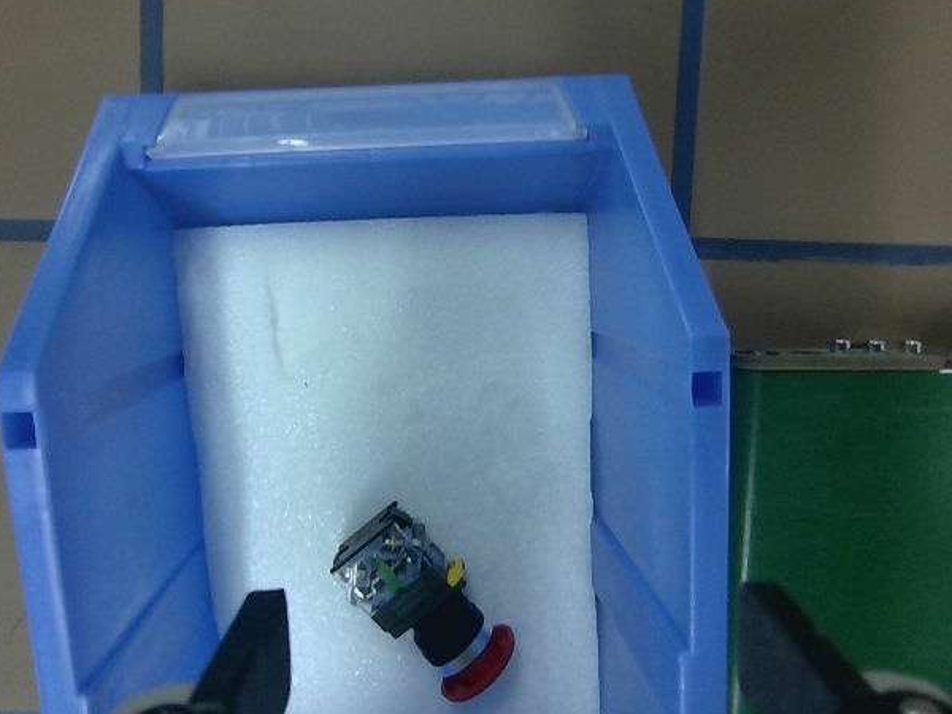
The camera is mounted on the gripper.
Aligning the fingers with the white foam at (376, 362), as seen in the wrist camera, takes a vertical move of 3.1 cm up.
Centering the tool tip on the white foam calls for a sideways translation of 4.5 cm left.
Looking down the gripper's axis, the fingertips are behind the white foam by 15.4 cm.
